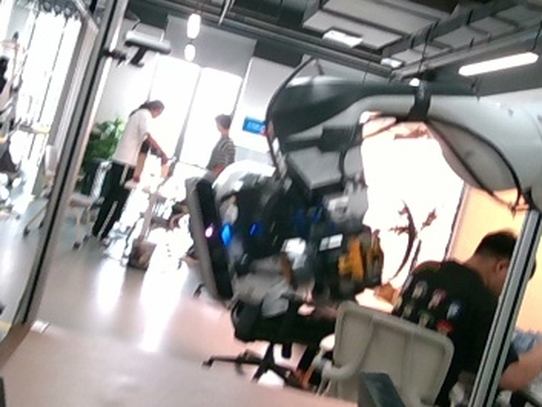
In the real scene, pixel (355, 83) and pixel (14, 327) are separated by 106 cm, point to point.
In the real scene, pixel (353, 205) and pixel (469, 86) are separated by 23 cm, point to point.
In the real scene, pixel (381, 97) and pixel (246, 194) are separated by 20 cm, point to point.
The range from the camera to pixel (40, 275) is 137 cm.
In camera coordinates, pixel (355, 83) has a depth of 68 cm.
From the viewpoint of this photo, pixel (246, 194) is 62 cm away.
